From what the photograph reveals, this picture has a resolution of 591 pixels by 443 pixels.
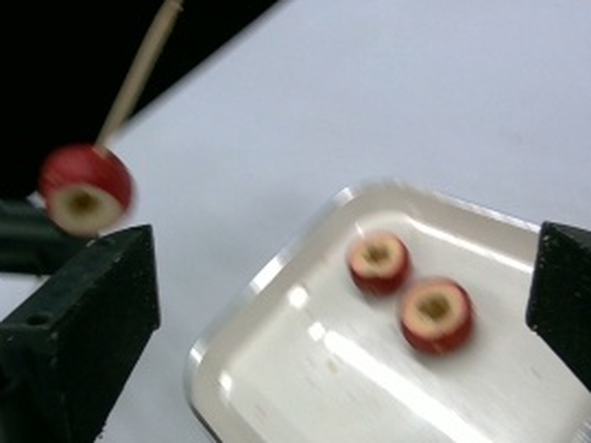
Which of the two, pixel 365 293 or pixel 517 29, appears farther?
pixel 517 29

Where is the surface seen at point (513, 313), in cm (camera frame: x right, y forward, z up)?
(8.9, 19.3, -3.8)

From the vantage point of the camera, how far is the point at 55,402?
0.064 meters

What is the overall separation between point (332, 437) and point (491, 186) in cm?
14.8

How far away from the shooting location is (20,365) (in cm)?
6.3

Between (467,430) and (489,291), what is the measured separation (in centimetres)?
6.1

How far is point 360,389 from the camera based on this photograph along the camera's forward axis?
7.82 inches

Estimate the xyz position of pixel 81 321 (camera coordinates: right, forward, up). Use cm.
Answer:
(-3.1, 6.9, -1.5)

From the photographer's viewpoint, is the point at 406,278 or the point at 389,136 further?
the point at 389,136

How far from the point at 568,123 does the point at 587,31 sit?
0.093 meters

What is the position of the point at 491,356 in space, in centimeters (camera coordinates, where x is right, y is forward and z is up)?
(7.7, 18.5, -5.3)

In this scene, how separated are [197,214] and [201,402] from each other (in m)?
0.159

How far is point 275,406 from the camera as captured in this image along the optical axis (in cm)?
21.0

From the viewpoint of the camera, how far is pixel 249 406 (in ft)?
0.708

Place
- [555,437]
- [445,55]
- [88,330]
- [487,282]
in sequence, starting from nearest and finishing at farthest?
[88,330] → [555,437] → [487,282] → [445,55]

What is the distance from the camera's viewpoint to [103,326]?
76 mm

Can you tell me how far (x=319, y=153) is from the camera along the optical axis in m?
0.333

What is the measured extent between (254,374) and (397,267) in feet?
0.279

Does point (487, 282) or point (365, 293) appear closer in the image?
point (487, 282)

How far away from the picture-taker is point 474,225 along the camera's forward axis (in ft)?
0.725

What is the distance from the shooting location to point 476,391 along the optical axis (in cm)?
17.9

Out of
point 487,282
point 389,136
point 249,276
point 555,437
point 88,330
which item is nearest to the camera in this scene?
point 88,330

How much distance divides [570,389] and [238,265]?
0.182 meters
